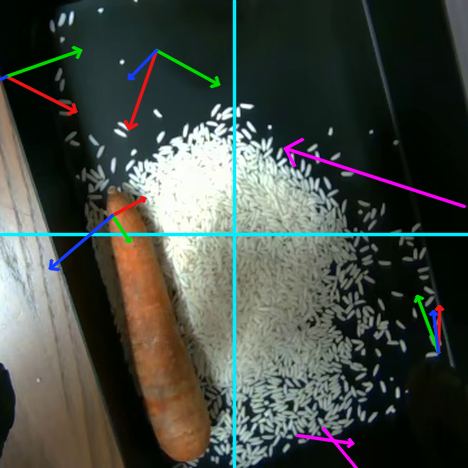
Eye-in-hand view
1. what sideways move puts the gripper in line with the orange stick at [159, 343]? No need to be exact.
Best guess: 21mm to the left.
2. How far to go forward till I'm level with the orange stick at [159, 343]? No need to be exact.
Still 78mm.
